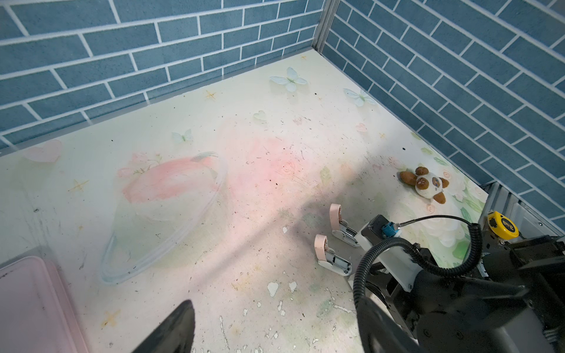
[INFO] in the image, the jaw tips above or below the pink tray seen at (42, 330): above
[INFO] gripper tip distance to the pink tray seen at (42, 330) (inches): 12.9
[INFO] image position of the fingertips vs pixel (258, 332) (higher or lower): higher
